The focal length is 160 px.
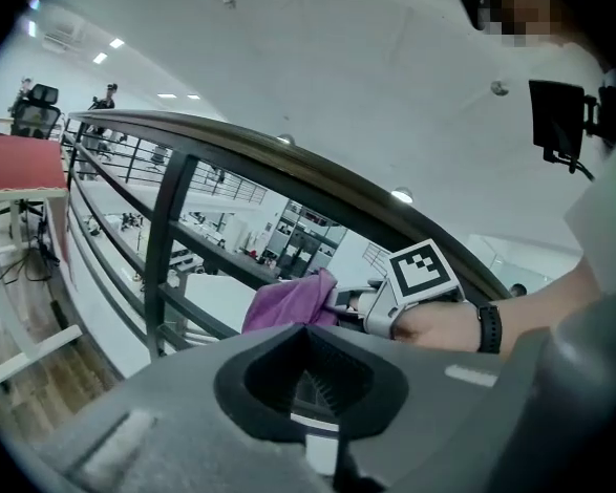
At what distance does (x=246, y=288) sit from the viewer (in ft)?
6.339

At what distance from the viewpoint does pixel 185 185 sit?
0.269 m

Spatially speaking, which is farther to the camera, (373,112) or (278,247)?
(278,247)

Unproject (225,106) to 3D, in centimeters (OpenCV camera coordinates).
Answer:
(-178.4, -309.1, 252.2)

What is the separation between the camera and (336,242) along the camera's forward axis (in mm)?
7799

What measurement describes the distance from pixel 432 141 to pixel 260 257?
772.0 cm

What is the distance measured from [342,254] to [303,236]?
6.877 ft

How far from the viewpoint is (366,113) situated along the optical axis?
2713mm

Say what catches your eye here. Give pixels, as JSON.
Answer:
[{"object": "cloth", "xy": [291, 302]}]

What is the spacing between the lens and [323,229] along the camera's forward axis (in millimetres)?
7742

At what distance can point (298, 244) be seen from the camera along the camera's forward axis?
7.898 m

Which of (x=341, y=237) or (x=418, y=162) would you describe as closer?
(x=418, y=162)

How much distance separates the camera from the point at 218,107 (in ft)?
8.039

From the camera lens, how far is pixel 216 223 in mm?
7985

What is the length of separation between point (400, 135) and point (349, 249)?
17.591ft

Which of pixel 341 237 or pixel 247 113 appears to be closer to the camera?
pixel 247 113

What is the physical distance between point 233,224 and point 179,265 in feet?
12.363

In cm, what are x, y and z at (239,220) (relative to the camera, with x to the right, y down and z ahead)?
(-340.9, -129.5, 746.9)
